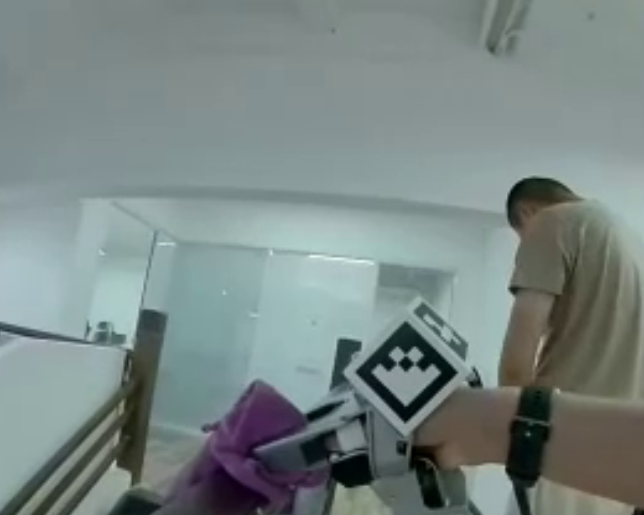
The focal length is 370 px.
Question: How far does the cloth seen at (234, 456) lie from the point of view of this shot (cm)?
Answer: 28.8cm

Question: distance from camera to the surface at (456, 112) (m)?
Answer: 2.317m

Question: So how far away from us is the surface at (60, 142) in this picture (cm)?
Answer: 270.5cm

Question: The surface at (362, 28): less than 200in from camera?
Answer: yes

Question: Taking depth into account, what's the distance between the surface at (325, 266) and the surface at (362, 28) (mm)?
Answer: 2376mm

